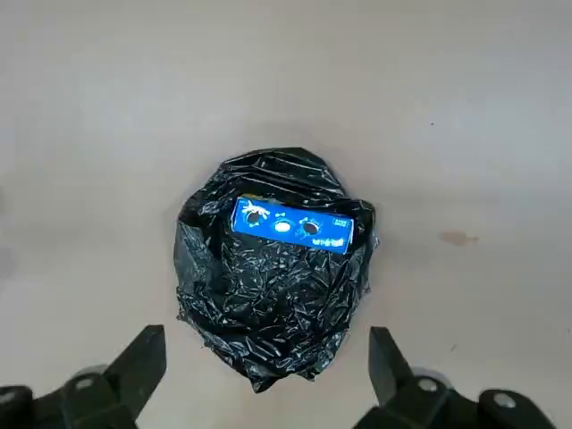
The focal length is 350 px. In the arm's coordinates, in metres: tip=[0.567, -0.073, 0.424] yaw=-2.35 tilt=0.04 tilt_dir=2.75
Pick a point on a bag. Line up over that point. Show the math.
Bag: at (268, 295)
Spot straight below the gripper: (282, 214)
Gap right in the picture ≈ -0.026 m
Gap up in the picture ≈ -0.149 m
Picture right, in the arm's axes = (cos(yaw), sin(yaw)) = (cos(-2.35), sin(-2.35)) = (-0.703, -0.711)
Picture up, in the arm's axes = (-sin(yaw), cos(yaw)) = (0.711, -0.703)
Move = gap right · picture right + gap up · picture up = -0.026 · (-0.703, -0.711) + (-0.149) · (0.711, -0.703) = (-0.088, 0.123) m
New position = tip + move = (0.567, -0.073) + (-0.088, 0.123) = (0.479, 0.050) m
Distance to move = √((-0.088)² + 0.123²) = 0.151 m
Lined up before moving (within 0.02 m)? 0.151 ≥ 0.02, so no
